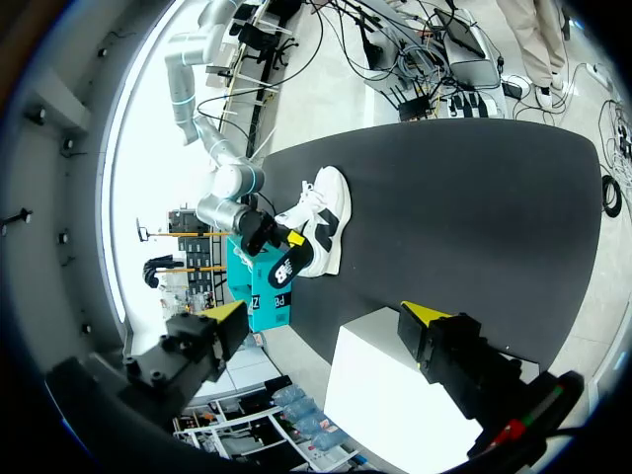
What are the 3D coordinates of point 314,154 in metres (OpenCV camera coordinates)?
(-0.027, -0.239, 0.629)

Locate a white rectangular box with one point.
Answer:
(390, 405)

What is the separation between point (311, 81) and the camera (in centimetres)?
199.8

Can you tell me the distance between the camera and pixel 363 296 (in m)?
0.479

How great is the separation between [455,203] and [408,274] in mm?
167

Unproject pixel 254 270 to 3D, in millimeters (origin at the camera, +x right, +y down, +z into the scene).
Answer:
(-225, 131, 645)

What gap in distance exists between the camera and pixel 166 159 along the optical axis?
7.909 feet

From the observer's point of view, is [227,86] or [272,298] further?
[227,86]

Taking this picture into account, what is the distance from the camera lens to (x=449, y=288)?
315 mm

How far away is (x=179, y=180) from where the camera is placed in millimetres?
2613

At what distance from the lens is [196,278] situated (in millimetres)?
2627

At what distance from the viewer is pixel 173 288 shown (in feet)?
9.170

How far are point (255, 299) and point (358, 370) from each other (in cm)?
47.3

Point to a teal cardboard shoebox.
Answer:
(249,293)

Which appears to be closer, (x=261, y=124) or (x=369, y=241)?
(x=369, y=241)

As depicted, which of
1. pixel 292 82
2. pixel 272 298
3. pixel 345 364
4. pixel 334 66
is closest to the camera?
pixel 345 364

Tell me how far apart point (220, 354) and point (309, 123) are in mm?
2271

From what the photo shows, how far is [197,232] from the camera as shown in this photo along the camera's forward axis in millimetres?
2571

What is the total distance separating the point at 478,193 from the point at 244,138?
370.4 centimetres
